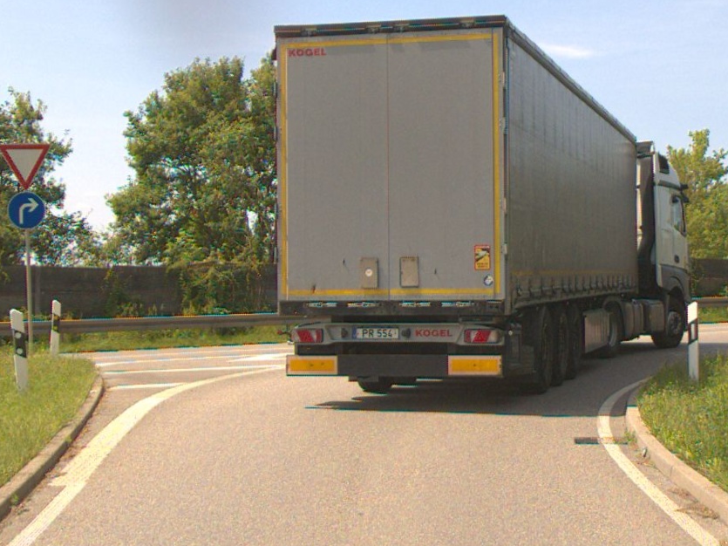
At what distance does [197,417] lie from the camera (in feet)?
48.0

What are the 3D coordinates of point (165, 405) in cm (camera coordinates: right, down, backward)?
(-222, 140, -1594)

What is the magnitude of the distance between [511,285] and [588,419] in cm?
152

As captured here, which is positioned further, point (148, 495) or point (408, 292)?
point (408, 292)

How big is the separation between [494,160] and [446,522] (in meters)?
6.38

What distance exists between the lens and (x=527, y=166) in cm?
1516

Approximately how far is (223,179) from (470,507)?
3716 cm

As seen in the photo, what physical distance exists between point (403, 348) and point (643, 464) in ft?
17.9

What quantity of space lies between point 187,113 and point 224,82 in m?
1.71

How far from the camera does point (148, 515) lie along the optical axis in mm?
8783

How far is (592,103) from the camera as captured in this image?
69.9ft

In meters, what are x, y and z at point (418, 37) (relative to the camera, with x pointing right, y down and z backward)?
(0.56, -2.33, -14.60)

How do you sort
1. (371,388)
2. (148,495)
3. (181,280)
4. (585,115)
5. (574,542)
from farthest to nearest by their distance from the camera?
(181,280) > (585,115) > (371,388) > (148,495) > (574,542)

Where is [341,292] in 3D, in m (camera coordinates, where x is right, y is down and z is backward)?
(-0.23, 0.20, -14.81)

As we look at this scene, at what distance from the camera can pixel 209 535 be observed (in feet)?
26.6

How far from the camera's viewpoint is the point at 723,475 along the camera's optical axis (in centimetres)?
931

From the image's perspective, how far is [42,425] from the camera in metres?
11.9

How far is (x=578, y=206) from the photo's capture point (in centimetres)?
1962

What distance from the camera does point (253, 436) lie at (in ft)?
41.7

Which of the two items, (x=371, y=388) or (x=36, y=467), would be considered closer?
(x=36, y=467)

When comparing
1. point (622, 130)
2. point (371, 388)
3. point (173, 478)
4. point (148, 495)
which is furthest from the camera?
point (622, 130)

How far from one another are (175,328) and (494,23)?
23.0m
